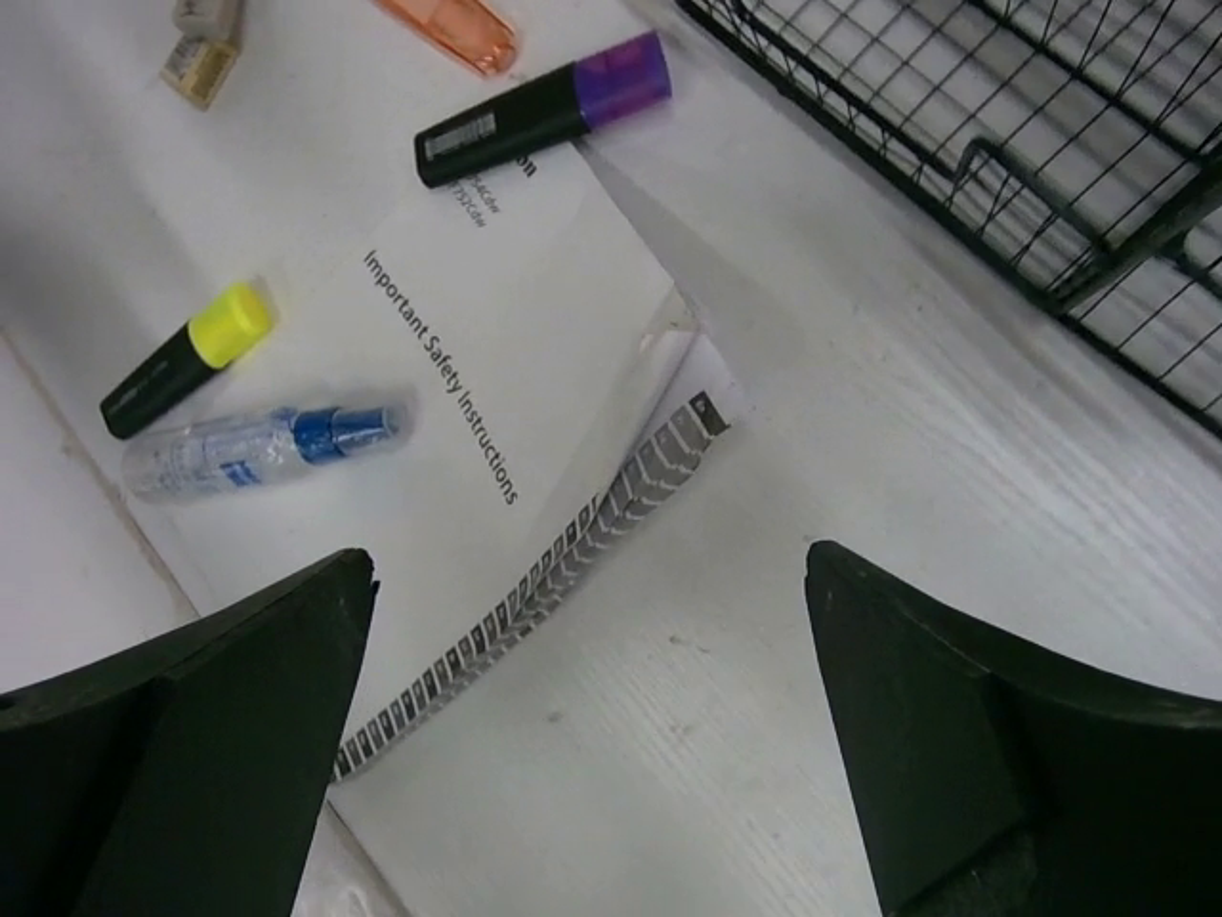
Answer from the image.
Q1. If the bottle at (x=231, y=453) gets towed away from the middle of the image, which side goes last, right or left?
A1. right

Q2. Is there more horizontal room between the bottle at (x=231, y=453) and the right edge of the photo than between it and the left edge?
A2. yes

